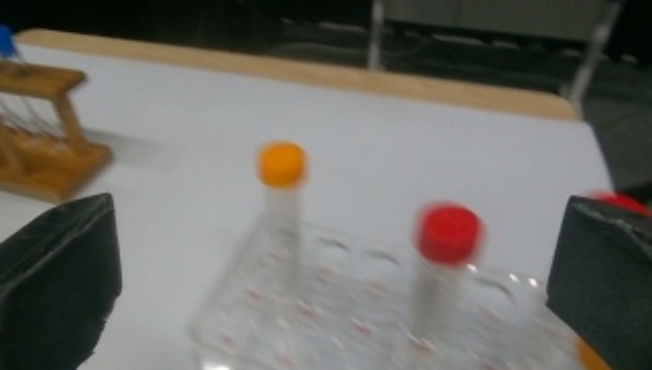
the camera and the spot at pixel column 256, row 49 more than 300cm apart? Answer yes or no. no
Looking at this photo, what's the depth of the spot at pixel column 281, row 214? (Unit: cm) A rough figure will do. about 20cm
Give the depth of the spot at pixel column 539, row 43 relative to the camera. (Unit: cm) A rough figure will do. about 204cm
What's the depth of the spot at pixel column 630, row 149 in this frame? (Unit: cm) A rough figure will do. about 152cm
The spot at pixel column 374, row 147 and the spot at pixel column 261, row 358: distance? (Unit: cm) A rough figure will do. about 27cm
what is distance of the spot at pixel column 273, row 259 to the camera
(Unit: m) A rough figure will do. about 0.21m
